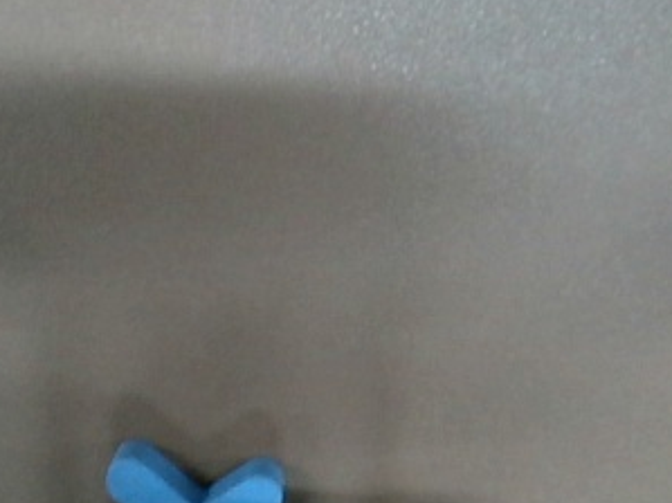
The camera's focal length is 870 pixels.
(1) Give me the depth of the surface at <484, 113>.
Solution: 14.8 cm.
(2) What depth does the camera see the surface at <666, 385> at?
Solution: 15.9 cm.
(3) The surface at <70, 176> is how far from the camera?
Solution: 14.6 cm.
(4) i need the depth for the surface at <625, 443>
Solution: 16.0 cm.
(5) I need to know if the surface at <41, 418> is closer than 20 cm to the camera. Write 1 for yes and 0 for no.
Solution: 1
(6) Depth estimate for the surface at <414, 189>, please.
Solution: 15.0 cm.
(7) From this vantage point, how far off is the surface at <479, 477>?
Solution: 16.0 cm.
(8) Distance, the surface at <666, 385> to the surface at <41, 418>?
Solution: 11.2 cm.
